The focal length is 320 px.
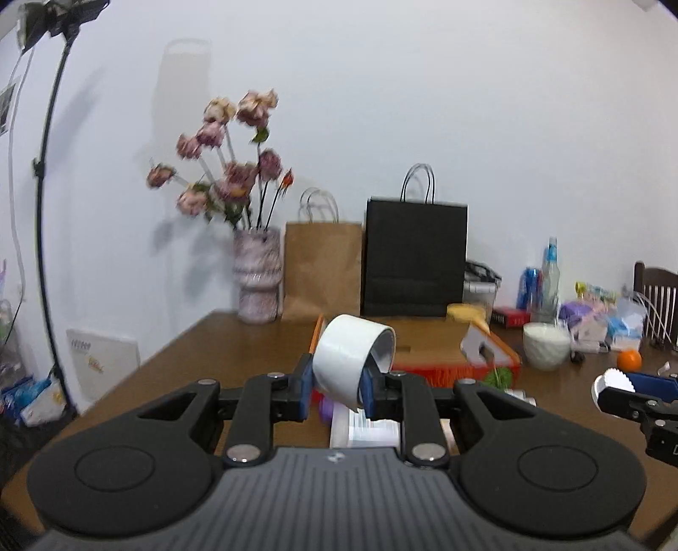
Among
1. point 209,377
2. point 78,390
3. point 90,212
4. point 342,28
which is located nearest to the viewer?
point 209,377

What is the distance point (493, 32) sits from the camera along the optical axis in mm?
722

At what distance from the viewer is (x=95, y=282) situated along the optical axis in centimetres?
93.0

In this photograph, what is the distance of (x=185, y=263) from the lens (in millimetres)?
909

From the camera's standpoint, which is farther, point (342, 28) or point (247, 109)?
point (342, 28)

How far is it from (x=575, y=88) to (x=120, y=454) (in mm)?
1364

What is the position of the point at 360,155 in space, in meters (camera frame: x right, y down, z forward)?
(0.065, -0.352, 0.833)

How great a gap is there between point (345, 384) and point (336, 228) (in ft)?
2.339

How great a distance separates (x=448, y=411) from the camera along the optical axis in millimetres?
94

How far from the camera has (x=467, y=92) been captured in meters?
0.778

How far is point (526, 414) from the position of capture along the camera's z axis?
0.073m

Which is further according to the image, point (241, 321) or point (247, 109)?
point (241, 321)

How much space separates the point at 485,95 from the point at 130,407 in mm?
1158

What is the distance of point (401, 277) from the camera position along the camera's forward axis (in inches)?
30.69

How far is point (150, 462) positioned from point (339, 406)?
13.34 inches

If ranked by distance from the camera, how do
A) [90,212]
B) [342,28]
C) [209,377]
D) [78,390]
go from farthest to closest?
[78,390] > [90,212] > [342,28] > [209,377]

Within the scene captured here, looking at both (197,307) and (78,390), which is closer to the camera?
(197,307)

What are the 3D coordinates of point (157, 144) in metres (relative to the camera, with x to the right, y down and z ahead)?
(-0.580, -0.446, 0.836)

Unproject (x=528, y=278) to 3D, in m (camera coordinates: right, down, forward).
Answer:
(0.584, -0.011, 0.843)

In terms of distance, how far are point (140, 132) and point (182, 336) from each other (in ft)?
2.341

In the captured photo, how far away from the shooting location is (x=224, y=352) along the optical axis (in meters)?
0.611

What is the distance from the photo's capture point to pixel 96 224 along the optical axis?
89.0 centimetres

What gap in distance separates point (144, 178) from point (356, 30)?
0.826 metres
